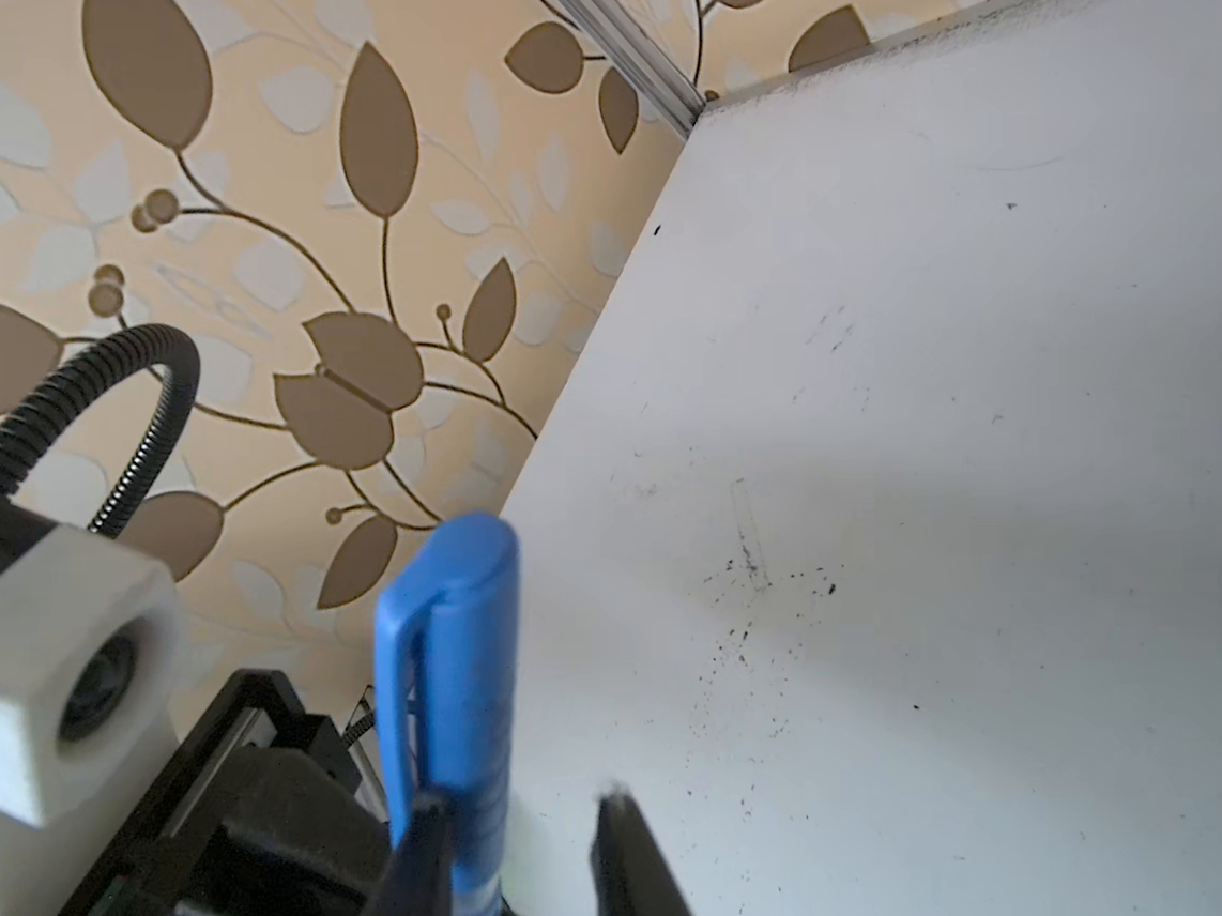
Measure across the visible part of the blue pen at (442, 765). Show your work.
Actual size ≈ 1.6 cm
Opposite edges: (382, 763), (508, 768)
Size in the image = √((508 - 382)² + (768 - 763)²) = 126 px
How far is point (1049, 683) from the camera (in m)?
0.321
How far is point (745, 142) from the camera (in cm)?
72.0
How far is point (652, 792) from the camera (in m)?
0.454
